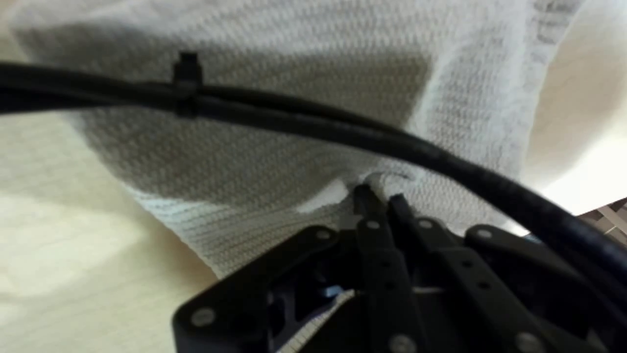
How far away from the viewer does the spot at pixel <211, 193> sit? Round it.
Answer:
Maybe 14 centimeters.
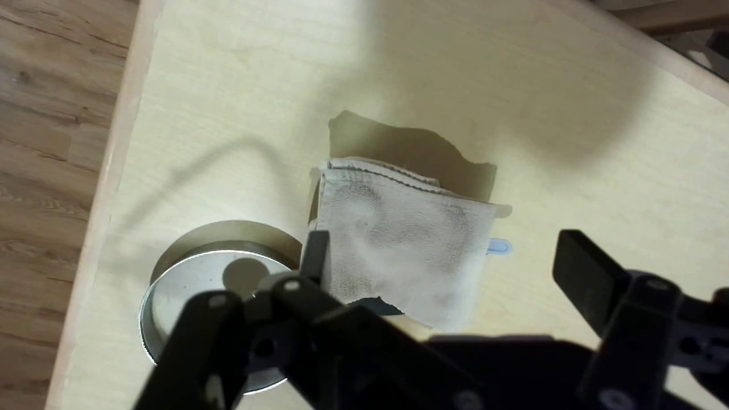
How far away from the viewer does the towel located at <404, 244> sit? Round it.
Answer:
Maybe 46 centimeters.
